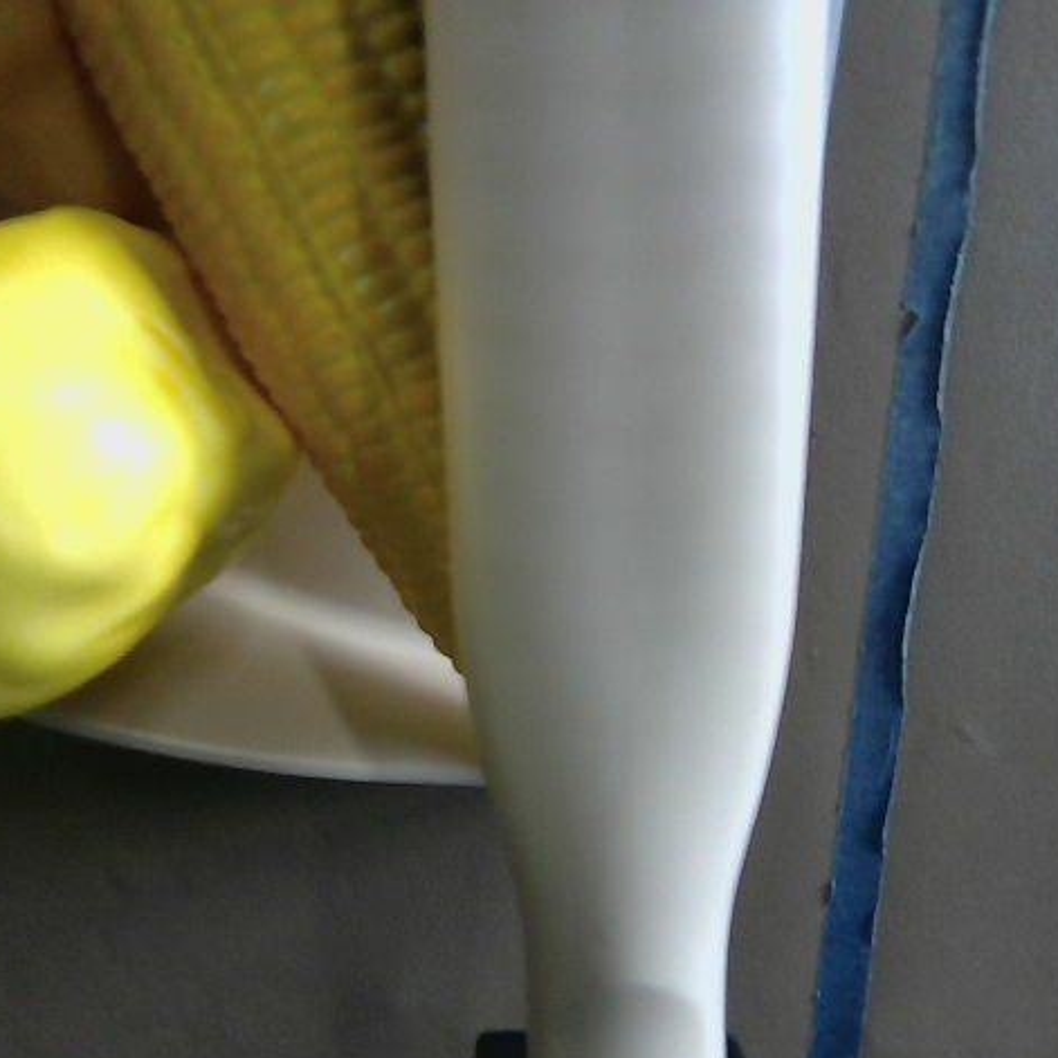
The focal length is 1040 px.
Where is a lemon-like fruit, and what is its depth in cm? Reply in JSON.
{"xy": [34, 443], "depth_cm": 10.8}
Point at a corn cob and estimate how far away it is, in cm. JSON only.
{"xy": [270, 117], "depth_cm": 10.6}
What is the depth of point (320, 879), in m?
0.204
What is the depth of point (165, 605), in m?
0.124
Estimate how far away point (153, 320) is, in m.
0.117
